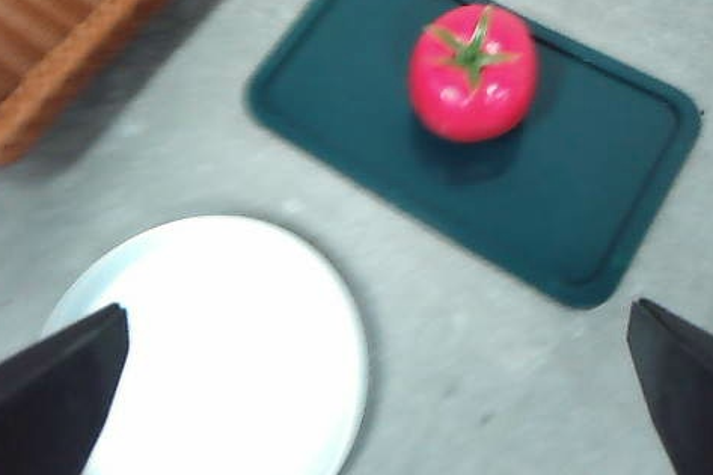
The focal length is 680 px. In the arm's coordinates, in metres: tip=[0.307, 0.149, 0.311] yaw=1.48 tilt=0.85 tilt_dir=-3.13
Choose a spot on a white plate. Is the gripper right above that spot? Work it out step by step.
White plate: at (237, 410)
Where the gripper would land: (433, 446)
Offset right in the picture: about -0.110 m
Offset up in the picture: about 0.017 m
Picture right, in the arm's axes = (cos(yaw), sin(yaw)) = (cos(1.48), sin(1.48)) = (0.091, 0.996)
Picture up, in the arm's axes = (-sin(yaw), cos(yaw)) = (-0.996, 0.091)
Move = offset right * picture right + offset up * picture up = -0.110 * (0.091, 0.996) + 0.017 * (-0.996, 0.091) = (-0.027, -0.108) m
New position = tip + move = (0.307, 0.149) + (-0.027, -0.108) = (0.280, 0.041) m
Distance to move = sqrt((-0.027)^2 + (-0.108)^2) = 0.111 m
Lined up (within 0.02 m)? 0.111 >= 0.02, so no
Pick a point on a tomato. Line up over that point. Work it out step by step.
Tomato: at (475, 67)
Where the gripper would land: (433, 446)
Offset right in the picture: about 0.032 m
Offset up in the picture: about 0.192 m
Picture right, in the arm's axes = (cos(yaw), sin(yaw)) = (cos(1.48), sin(1.48)) = (0.091, 0.996)
Picture up, in the arm's axes = (-sin(yaw), cos(yaw)) = (-0.996, 0.091)
Move = offset right * picture right + offset up * picture up = 0.032 * (0.091, 0.996) + 0.192 * (-0.996, 0.091) = (-0.188, 0.049) m
New position = tip + move = (0.307, 0.149) + (-0.188, 0.049) = (0.119, 0.198) m
Distance to move = sqrt((-0.188)^2 + 0.049^2) = 0.194 m
Lined up to begin with (within 0.02 m)? 0.194 >= 0.02, so no
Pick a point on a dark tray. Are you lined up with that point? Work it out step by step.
Dark tray: at (555, 199)
Where the gripper would land: (433, 446)
Offset right in the picture: about 0.079 m
Offset up in the picture: about 0.139 m
Picture right, in the arm's axes = (cos(yaw), sin(yaw)) = (cos(1.48), sin(1.48)) = (0.091, 0.996)
Picture up, in the arm's axes = (-sin(yaw), cos(yaw)) = (-0.996, 0.091)
Move = offset right * picture right + offset up * picture up = 0.079 * (0.091, 0.996) + 0.139 * (-0.996, 0.091) = (-0.131, 0.091) m
New position = tip + move = (0.307, 0.149) + (-0.131, 0.091) = (0.176, 0.240) m
Distance to move = sqrt((-0.131)^2 + 0.091^2) = 0.160 m
Lined up (within 0.02 m)? 0.160 >= 0.02, so no
